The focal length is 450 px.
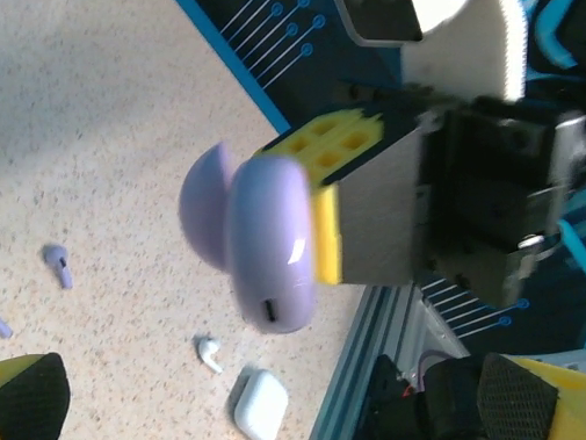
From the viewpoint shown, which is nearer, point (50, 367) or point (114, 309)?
point (50, 367)

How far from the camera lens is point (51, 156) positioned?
0.37 meters

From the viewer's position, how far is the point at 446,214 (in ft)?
0.56

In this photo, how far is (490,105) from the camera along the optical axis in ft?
0.51

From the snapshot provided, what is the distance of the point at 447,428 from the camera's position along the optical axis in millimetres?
422

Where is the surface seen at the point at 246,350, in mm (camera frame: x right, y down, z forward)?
(-44, 123, 427)

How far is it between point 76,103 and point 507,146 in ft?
1.28

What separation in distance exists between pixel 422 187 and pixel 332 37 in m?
0.56

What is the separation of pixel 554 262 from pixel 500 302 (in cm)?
61.3

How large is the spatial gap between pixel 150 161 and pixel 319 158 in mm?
336

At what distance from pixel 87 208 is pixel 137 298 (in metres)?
0.09

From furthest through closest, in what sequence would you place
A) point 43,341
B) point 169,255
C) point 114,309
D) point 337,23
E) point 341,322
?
1. point 337,23
2. point 341,322
3. point 169,255
4. point 114,309
5. point 43,341

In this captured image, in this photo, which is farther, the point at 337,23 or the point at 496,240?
the point at 337,23

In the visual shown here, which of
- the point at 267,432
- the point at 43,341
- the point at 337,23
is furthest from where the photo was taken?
the point at 337,23

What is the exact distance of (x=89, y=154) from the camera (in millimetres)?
397

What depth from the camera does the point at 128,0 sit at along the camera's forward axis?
552mm

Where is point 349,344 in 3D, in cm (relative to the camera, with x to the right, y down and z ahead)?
(6.9, 15.1, 55.6)

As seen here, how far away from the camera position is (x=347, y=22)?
0.18 metres

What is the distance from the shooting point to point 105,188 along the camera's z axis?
0.39 metres

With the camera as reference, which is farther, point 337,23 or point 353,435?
point 337,23

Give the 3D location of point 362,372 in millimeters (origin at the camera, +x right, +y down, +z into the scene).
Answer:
(82, 181, 545)

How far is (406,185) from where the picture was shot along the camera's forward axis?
0.15 m

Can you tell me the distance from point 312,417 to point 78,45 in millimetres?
446
